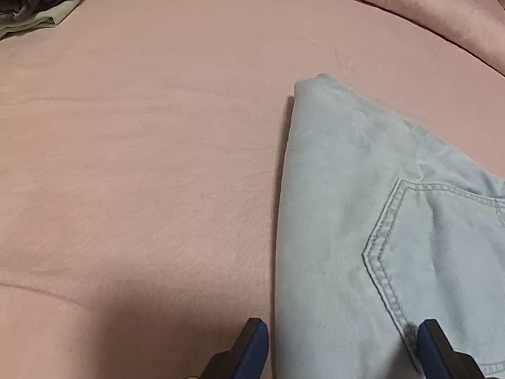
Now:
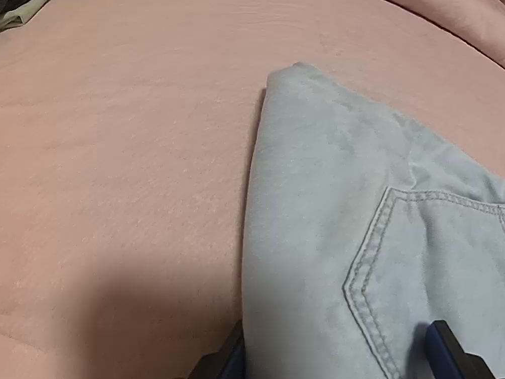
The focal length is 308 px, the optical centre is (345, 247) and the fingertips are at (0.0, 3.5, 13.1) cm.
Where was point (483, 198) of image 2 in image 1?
[482, 192]
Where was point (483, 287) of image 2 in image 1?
[480, 263]
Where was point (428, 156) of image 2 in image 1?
[433, 156]
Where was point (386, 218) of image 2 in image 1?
[398, 202]
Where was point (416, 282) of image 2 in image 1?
[424, 256]
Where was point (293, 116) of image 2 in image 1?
[320, 121]
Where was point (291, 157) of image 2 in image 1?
[318, 153]
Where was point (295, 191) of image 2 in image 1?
[322, 179]
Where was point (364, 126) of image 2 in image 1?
[378, 129]
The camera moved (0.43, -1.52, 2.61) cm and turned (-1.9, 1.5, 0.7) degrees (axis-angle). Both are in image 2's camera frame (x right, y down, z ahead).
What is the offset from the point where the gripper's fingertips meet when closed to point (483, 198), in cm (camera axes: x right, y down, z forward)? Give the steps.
Match in image 1: (482, 192)
Lens distortion: large, but it mostly cancels out here
Corrected for the turn = (482, 192) rotated by (1.9, -1.5, -0.7) degrees = (473, 180)
Disparity in y = 180 − 198 = -18 px
Pixels from centre = 180 − 247 = -67 px
Depth = (focal length × move down − pixels from centre × move ahead) / disparity = (308 × (-1.52) − (-67) × 2.61) / (-18) = (-468.16 − (-174.87)) / (-18) = -293.29 / (-18) = 16.3 cm
Right of the camera ≈ 8.0 cm
Down from the camera ≈ -2.8 cm
Offset = (right, down, depth) − fingertips = (8.0, -2.8, 16.3) − (0.0, 3.5, 13.1) = (8.0, -6.3, 3.2) cm
Between the fingers? no
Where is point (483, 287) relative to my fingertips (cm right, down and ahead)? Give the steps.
Match in image 1: (480, 263)
Lens distortion: large, but it mostly cancels out here
Corrected for the turn = (480, 263) rotated by (1.9, -1.5, -0.7) degrees = (470, 251)
Disparity in y = 251 − 287 = -36 px
Pixels from centre = 251 − 247 = 4 px
Depth = (focal length × move down − pixels from centre × move ahead) / disparity = (308 × (-1.52) − 4 × 2.61) / (-36) = (-468.16 − 10.44) / (-36) = -478.6 / (-36) = 13.3 cm
Right of the camera ≈ 6.5 cm
Down from the camera ≈ 1.9 cm
Offset = (right, down, depth) − fingertips = (6.5, 1.9, 13.3) − (0.0, 3.5, 13.1) = (6.5, -1.6, 0.2) cm
Between the fingers? no
